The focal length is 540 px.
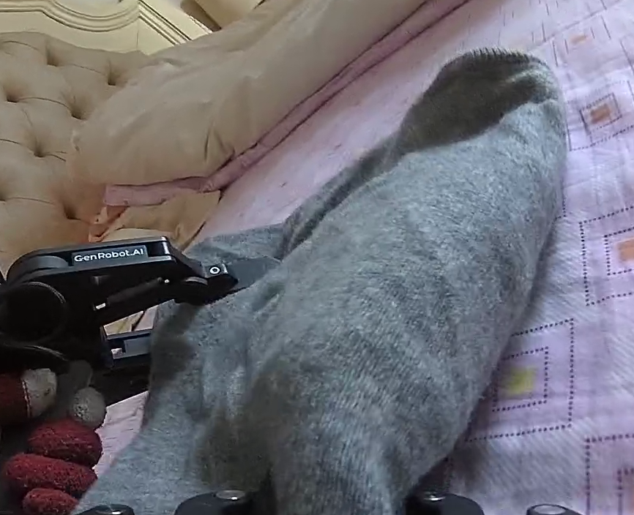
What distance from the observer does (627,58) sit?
21.2 cm

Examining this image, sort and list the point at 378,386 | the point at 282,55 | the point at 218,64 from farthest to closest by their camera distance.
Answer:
the point at 218,64, the point at 282,55, the point at 378,386

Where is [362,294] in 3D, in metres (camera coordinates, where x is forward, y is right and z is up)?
(0.120, 0.010, -0.008)

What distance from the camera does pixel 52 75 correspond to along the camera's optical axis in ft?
3.85

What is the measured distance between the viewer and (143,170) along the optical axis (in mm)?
827

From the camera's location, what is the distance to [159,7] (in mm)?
1537

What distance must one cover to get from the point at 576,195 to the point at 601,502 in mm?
114

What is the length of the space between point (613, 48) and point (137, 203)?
764mm

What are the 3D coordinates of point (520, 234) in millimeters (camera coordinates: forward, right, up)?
(137, 53, 7)

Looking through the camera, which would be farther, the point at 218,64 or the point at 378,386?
the point at 218,64

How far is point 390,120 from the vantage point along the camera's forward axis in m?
0.42

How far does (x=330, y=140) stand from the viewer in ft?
1.66

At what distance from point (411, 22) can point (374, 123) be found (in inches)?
7.56

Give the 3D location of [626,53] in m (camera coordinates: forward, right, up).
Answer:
(0.215, 0.142, 0.102)

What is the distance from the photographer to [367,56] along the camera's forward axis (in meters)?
0.59

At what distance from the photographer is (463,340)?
0.12m

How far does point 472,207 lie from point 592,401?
0.195ft

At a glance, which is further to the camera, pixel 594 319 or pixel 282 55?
pixel 282 55

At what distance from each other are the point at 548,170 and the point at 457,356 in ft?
0.26

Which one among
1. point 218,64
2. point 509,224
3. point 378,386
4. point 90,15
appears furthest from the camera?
point 90,15

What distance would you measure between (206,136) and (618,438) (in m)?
0.73

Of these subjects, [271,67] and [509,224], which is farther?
[271,67]

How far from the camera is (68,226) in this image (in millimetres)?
1070
